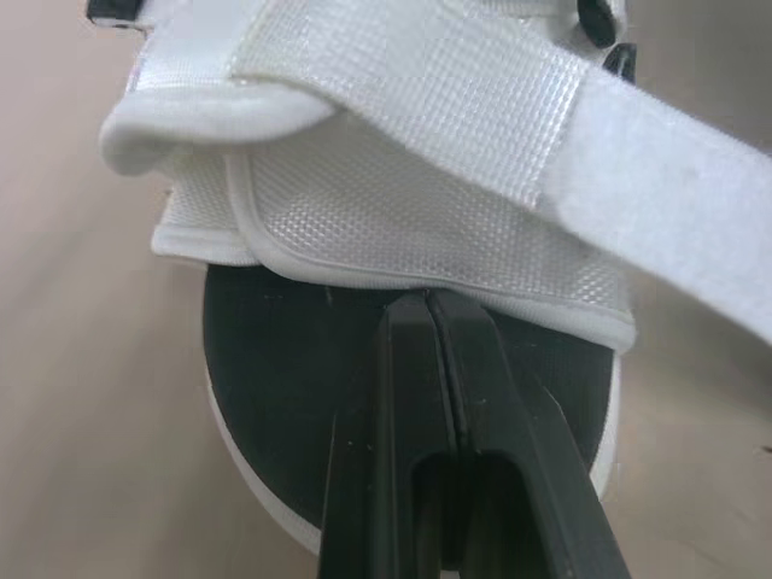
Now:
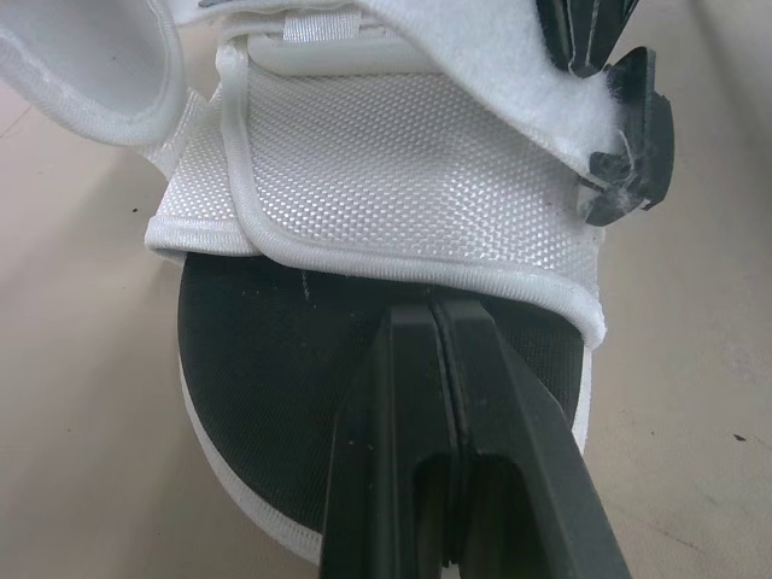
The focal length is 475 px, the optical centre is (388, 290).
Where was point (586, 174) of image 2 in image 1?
moved
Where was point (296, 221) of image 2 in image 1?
moved
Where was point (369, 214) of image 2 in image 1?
moved
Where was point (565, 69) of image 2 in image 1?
moved
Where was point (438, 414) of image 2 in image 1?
on the gripper
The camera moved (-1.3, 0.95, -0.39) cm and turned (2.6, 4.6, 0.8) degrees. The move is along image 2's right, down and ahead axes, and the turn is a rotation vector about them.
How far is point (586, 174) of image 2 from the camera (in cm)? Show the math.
In image 1: it moved, so can't triangulate
Depth ≈ 8.2 cm
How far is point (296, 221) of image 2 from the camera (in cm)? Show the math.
In image 1: it moved, so can't triangulate
Depth ≈ 9.4 cm
